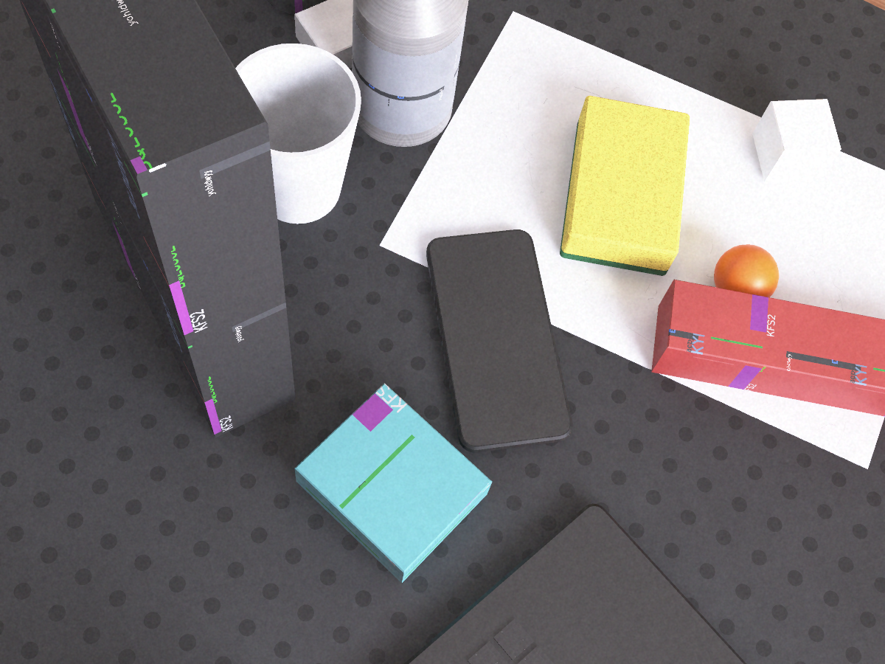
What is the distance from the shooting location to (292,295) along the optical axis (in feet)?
2.38

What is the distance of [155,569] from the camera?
651mm

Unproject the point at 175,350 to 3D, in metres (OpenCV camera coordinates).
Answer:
(-0.153, 0.010, 0.665)

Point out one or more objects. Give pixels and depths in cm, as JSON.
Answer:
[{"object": "sponge", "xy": [626, 186], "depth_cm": 74.1}]

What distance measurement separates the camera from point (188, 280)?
1.658 ft

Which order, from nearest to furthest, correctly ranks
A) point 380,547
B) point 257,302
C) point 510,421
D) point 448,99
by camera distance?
point 257,302
point 380,547
point 510,421
point 448,99

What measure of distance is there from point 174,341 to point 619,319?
278mm

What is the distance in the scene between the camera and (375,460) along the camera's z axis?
25.93 inches

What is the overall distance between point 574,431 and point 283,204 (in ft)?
0.74

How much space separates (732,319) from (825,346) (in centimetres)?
5.7

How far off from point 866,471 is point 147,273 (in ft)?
1.44

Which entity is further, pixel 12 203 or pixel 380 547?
pixel 12 203

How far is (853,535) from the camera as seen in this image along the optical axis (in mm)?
692

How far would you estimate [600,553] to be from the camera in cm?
66.3

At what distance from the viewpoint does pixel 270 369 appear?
638 millimetres

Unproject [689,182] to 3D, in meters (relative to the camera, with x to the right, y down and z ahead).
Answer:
(0.167, -0.101, 0.784)

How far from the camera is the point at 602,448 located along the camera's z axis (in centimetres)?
70.1

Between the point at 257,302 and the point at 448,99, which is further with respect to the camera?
the point at 448,99
